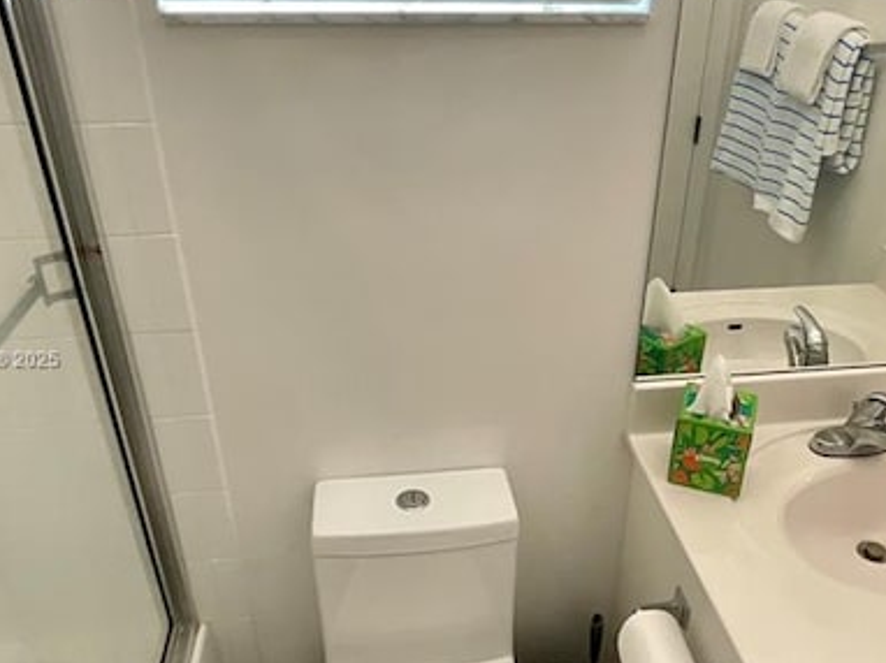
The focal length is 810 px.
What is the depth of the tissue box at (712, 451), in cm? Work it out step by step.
Edge pixels: (742, 391), (720, 496)
Physical size: about 16.7 cm
Apparent size = sqrt((742 - 720)^2 + (496 - 391)^2) = 107 px
Depth = focal length * physical size / apparent size = 810 * 16.7 / 107 = 126.4 cm
